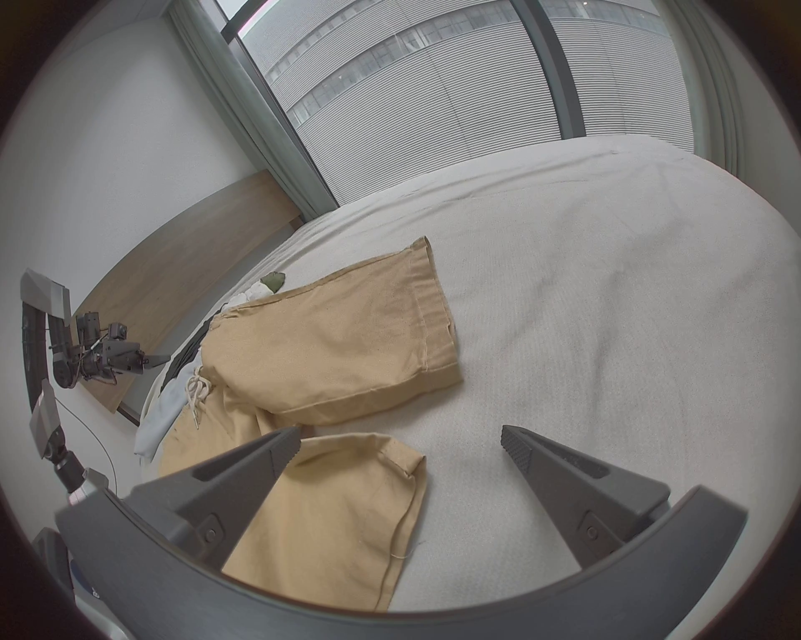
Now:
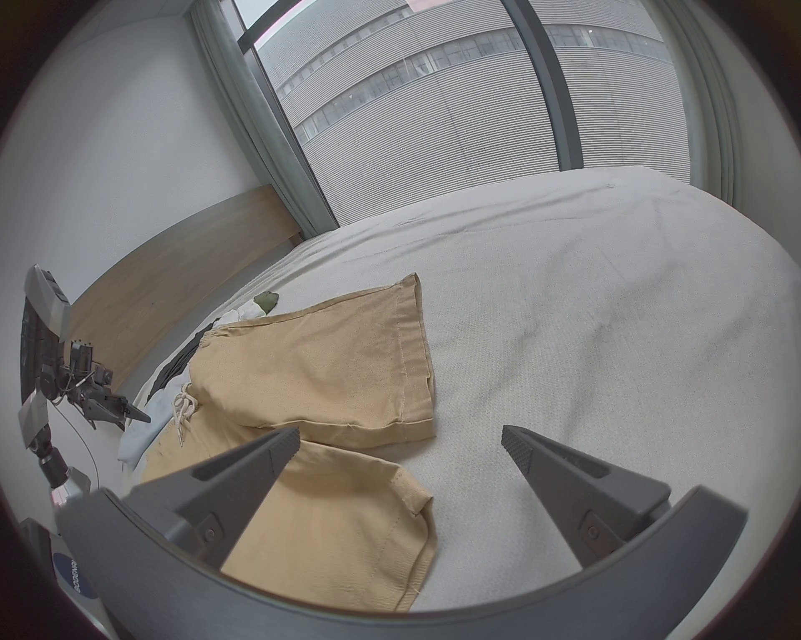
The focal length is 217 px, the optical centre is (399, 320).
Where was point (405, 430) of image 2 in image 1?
[430, 378]
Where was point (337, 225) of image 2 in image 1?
[337, 205]
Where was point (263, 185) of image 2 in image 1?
[259, 171]
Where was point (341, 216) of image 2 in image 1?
[340, 198]
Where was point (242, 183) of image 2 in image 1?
[238, 171]
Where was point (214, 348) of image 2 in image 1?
[224, 328]
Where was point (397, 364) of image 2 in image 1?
[416, 319]
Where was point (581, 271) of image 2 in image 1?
[591, 226]
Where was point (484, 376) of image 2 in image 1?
[507, 320]
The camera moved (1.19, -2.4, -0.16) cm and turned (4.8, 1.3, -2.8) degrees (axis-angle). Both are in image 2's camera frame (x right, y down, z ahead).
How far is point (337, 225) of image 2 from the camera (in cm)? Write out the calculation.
Same point in image 1: (337, 205)
Lens distortion: too large to triangulate
Depth by eye ≈ 130.5 cm
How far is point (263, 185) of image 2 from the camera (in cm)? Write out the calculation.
Same point in image 1: (259, 171)
Lens distortion: too large to triangulate
Depth by eye ≈ 112.9 cm
